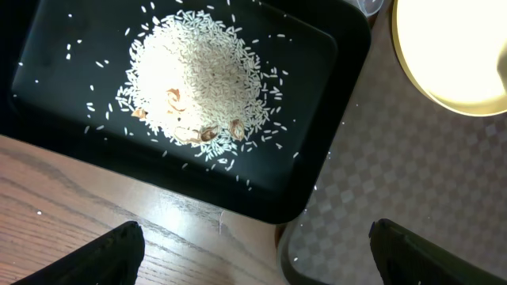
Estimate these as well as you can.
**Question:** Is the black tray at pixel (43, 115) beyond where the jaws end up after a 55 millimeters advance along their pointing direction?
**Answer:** yes

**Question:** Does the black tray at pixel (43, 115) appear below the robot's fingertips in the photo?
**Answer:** no

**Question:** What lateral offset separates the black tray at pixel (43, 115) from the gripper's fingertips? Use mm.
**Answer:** 179 to the left

